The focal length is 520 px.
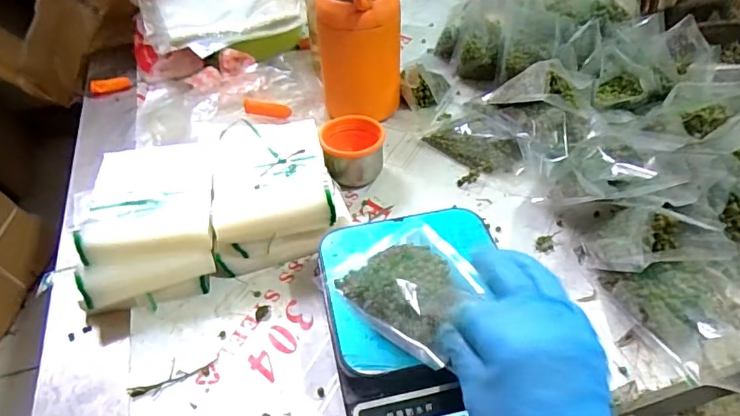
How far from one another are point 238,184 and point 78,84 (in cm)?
51.9

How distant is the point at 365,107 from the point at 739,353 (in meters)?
0.47

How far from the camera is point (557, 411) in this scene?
0.877ft

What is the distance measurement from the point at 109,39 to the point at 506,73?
25.29 inches

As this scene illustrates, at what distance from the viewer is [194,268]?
0.47 metres

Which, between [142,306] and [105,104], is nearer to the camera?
[142,306]

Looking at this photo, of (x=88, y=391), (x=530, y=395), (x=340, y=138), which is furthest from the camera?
(x=340, y=138)

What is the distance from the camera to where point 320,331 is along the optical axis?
1.455 feet

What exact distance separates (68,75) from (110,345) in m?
0.57

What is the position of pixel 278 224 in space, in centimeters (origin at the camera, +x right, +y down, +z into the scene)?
(-8.2, 1.5, 47.0)

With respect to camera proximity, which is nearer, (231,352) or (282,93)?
(231,352)

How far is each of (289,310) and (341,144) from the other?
20.9 cm

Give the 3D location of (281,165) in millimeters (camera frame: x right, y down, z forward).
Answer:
(-89, -43, 526)

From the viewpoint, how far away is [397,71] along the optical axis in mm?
661

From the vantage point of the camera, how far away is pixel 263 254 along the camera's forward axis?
486 mm

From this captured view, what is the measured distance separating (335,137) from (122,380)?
318 mm

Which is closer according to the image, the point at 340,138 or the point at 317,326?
the point at 317,326

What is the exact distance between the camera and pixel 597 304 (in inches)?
17.80

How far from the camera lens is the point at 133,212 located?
48.8cm

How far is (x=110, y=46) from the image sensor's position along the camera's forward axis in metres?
0.86

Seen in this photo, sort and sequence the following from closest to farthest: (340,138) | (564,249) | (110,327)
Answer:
(110,327), (564,249), (340,138)

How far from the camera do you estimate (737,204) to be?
0.44 metres

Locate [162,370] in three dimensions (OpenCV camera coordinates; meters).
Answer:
(-0.167, 0.131, 0.418)
